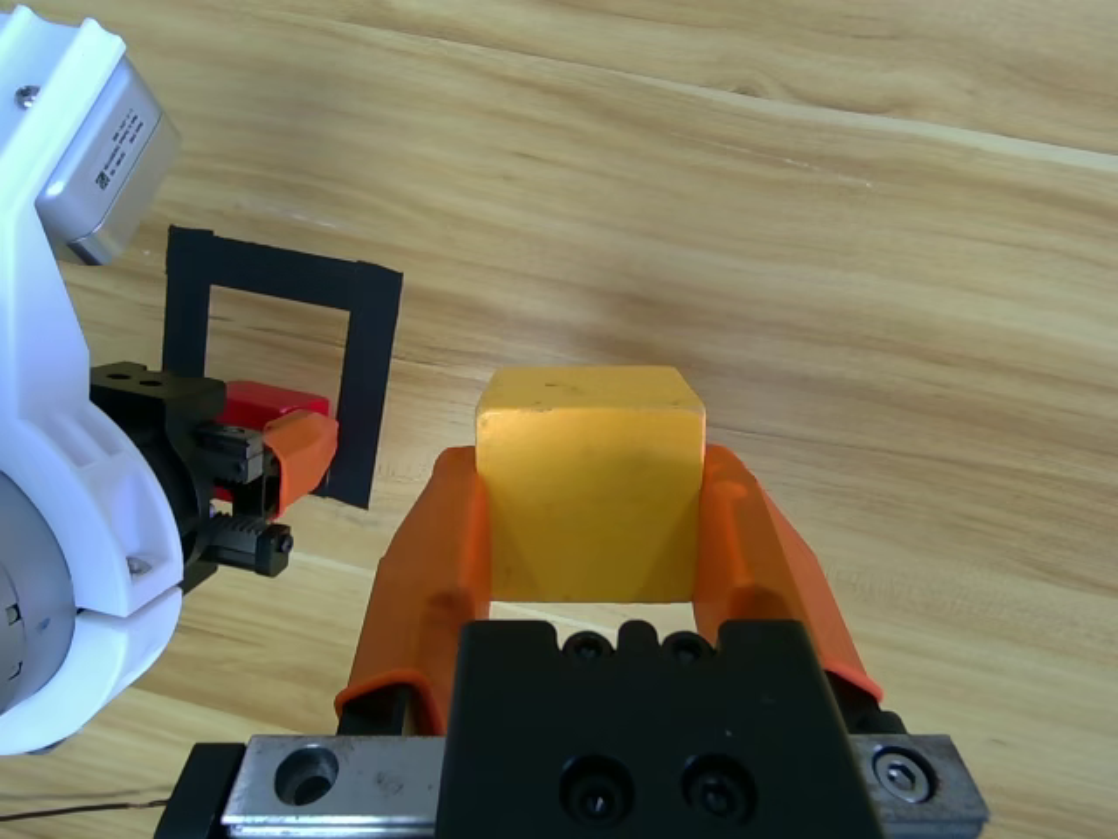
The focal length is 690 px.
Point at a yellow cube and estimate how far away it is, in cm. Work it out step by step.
Pixel: (587, 450)
Opposite edges: (484, 485), (699, 485)
Apparent size = 699 - 484 = 215 px
Physical size ≈ 4.0 cm
Distance from the camera = focal length * physical size / apparent size = 690 * 4.0 / 215 = 12.8 cm
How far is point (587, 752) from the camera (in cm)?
6.7
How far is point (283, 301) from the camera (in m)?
0.28
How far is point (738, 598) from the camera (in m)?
0.10
